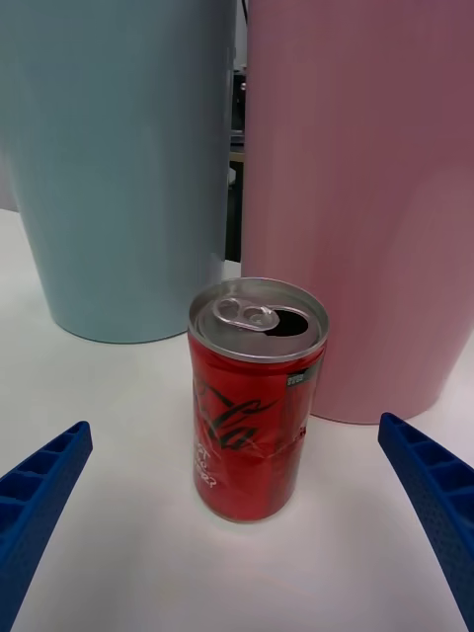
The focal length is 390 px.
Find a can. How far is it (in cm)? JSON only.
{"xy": [257, 394], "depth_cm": 13.1}
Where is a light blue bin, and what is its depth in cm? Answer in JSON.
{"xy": [118, 168], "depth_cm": 21.4}
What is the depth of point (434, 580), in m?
0.163
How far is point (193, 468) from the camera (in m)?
0.202
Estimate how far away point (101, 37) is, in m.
0.176
